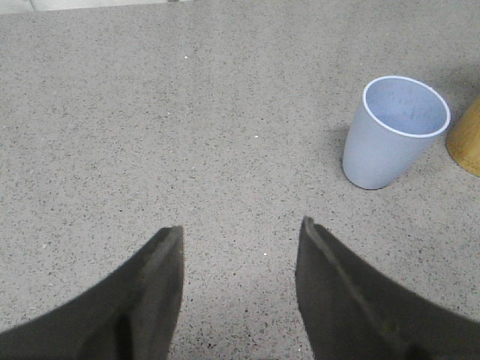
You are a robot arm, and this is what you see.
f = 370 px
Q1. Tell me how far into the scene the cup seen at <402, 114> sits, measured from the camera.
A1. 38.2 cm

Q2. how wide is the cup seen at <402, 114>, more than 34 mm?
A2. Yes

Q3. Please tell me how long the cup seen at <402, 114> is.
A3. 11.5 cm

